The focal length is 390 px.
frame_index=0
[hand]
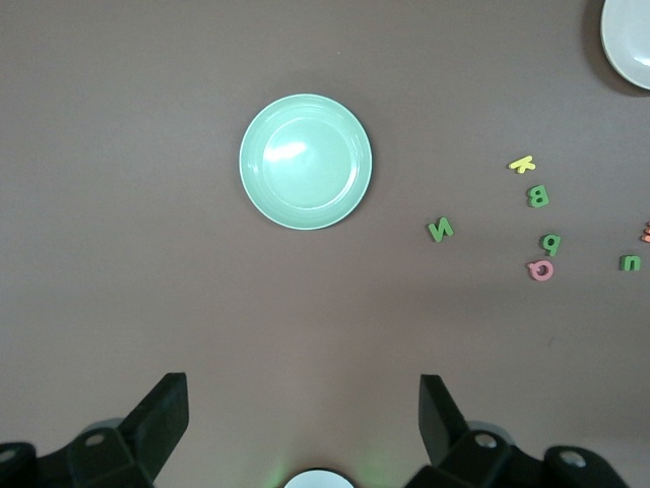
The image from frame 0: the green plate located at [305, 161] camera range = 609 mm
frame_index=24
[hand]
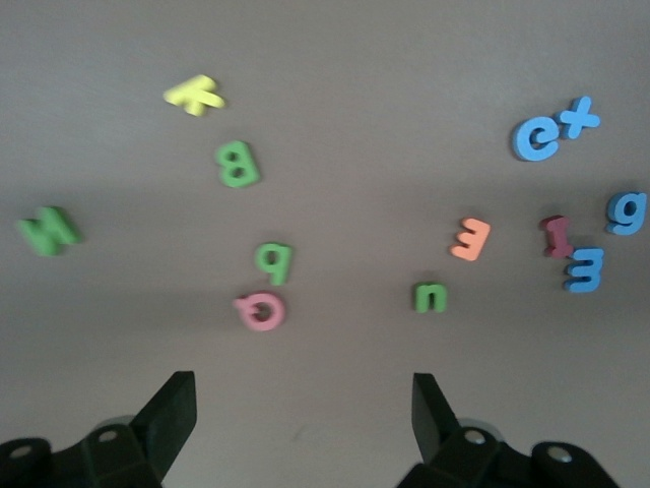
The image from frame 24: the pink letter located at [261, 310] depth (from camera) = 320 mm
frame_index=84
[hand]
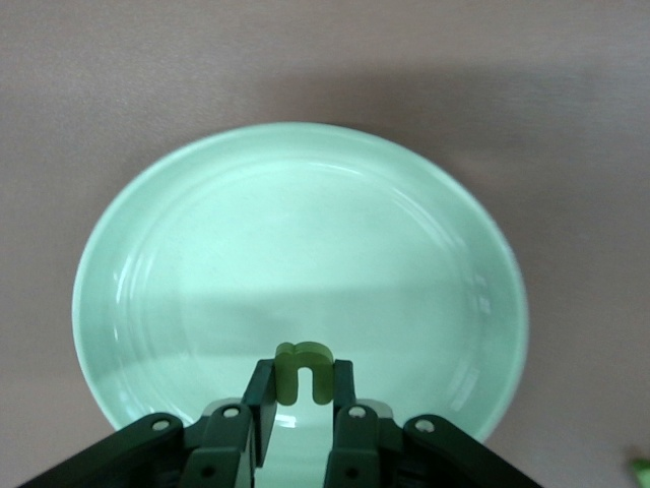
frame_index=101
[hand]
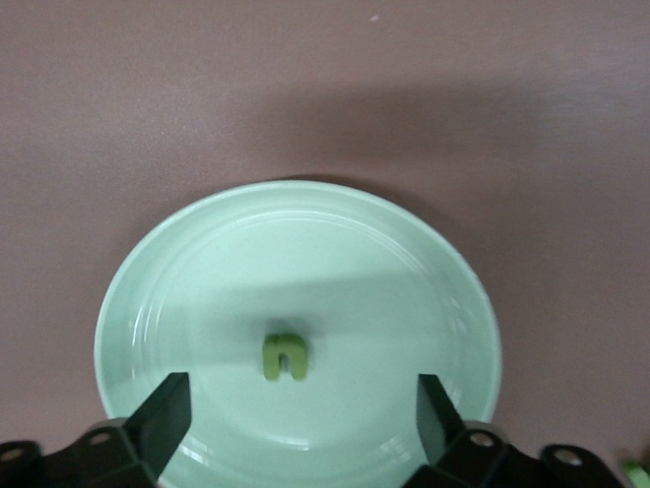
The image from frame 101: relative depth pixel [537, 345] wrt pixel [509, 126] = 34 mm
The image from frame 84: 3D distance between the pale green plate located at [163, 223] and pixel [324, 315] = 86 mm
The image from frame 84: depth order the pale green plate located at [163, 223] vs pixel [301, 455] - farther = pixel [301, 455]
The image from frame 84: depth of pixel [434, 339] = 198 mm
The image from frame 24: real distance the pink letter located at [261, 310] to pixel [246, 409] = 97 mm
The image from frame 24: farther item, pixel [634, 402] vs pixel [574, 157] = pixel [634, 402]
